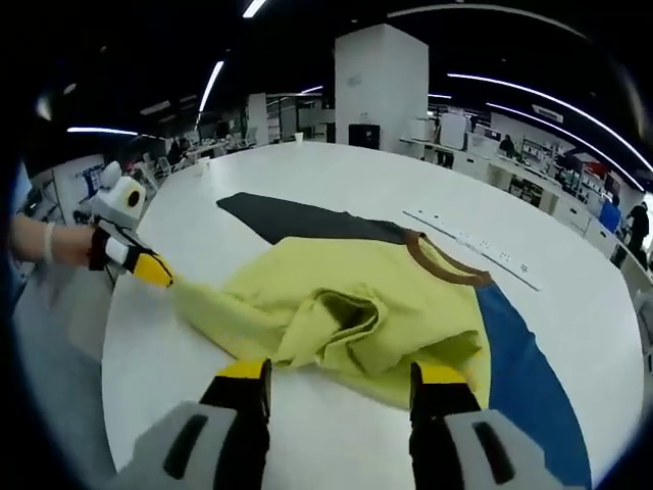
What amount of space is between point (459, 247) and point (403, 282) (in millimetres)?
147

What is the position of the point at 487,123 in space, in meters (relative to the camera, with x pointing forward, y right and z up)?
(3.628, 3.800, 3.510)

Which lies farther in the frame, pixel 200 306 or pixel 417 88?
pixel 417 88

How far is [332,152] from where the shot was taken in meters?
1.00

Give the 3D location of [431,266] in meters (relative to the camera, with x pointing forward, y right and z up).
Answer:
(0.261, 0.121, -0.007)

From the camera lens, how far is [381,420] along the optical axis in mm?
125

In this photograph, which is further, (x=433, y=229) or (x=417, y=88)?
(x=417, y=88)

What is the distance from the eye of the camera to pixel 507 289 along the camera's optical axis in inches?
9.07

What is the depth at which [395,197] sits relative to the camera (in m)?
0.48

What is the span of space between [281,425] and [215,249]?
27.5cm

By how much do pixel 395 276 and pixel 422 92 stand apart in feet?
11.13

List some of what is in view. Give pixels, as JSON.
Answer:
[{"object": "blue template", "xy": [531, 368]}]

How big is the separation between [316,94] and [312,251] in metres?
6.40

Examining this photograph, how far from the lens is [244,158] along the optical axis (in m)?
1.03

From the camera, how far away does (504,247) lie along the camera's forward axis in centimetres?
31.5

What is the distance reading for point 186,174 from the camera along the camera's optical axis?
2.978ft

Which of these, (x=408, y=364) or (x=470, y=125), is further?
(x=470, y=125)

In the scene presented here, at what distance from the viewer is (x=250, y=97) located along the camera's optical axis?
425.7 centimetres
